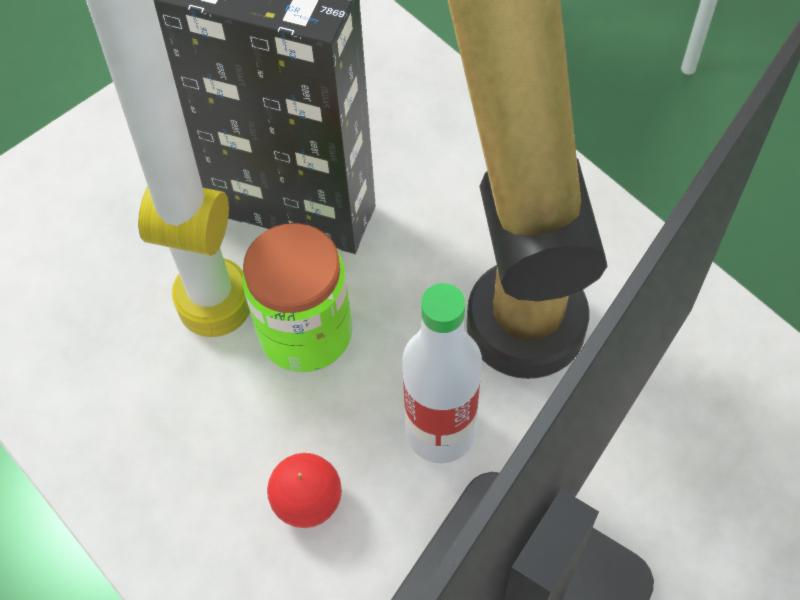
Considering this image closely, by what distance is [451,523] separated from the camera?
0.92 m

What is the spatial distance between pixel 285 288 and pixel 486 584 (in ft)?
1.26

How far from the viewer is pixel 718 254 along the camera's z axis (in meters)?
2.03

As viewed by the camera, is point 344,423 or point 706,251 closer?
point 706,251

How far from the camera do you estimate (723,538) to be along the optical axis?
3.012ft

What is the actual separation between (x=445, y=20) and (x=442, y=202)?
1.32 m

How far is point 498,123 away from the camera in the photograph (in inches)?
27.66

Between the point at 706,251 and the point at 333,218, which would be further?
the point at 333,218

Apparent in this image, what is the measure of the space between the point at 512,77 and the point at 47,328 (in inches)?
21.91

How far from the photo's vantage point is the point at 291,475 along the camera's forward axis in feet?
2.94

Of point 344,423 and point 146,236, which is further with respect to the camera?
point 344,423

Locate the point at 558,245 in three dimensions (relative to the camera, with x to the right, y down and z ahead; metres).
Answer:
(0.114, -0.039, 0.811)

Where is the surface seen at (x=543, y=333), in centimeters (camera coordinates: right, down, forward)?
(12.3, 2.9, 96.2)

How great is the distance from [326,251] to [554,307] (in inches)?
7.59

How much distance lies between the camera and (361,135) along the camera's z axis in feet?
3.12

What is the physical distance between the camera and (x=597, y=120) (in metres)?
2.18

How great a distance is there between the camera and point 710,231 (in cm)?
66.8
